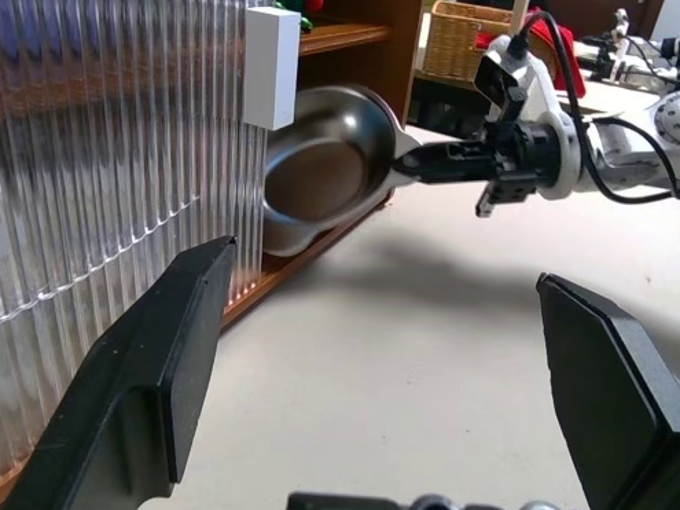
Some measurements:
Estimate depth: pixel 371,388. 31.5 centimeters.
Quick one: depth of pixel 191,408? 8.2 centimeters.
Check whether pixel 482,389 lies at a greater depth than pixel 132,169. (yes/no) Yes.
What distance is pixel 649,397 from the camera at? 7.2 centimeters.
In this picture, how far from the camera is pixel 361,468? 26.8 centimeters.
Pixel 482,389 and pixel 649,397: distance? 26.0 centimeters.
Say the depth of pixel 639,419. 7.3 centimeters.
